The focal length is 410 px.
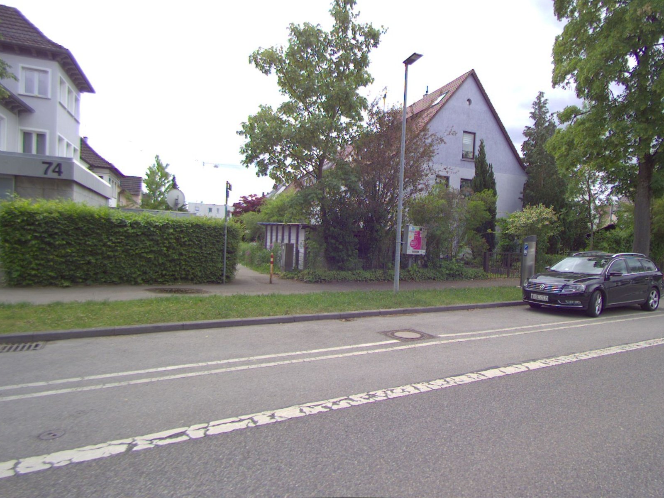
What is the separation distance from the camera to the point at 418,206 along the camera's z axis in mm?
15271

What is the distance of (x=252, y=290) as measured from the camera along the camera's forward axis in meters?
10.3

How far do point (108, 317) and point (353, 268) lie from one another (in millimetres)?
8594

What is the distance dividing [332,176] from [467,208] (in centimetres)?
681

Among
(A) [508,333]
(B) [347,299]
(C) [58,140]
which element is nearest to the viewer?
(A) [508,333]

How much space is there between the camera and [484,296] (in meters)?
10.9

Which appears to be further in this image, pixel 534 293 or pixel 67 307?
pixel 534 293

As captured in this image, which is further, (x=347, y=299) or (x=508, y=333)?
(x=347, y=299)

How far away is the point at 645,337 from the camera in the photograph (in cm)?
695

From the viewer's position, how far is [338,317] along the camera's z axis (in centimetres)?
813

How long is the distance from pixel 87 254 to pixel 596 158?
17815mm

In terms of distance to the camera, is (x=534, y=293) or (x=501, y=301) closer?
(x=534, y=293)

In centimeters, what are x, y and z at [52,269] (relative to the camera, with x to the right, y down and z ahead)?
(-673, 49, 1020)

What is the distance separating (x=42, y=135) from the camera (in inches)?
757

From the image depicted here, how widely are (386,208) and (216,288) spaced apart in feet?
22.6

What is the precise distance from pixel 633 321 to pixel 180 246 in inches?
440

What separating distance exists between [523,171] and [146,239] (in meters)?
25.8

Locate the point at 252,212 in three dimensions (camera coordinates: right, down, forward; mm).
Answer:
(-8194, -3613, 42701)

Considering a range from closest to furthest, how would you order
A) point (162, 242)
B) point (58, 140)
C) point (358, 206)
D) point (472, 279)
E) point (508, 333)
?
point (508, 333) < point (162, 242) < point (358, 206) < point (472, 279) < point (58, 140)

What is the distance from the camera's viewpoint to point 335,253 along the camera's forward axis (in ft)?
46.0

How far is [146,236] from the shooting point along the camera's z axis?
11.1 meters

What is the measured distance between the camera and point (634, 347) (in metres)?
6.22

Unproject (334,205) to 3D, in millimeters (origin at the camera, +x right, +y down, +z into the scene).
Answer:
(107, -1414, 13867)
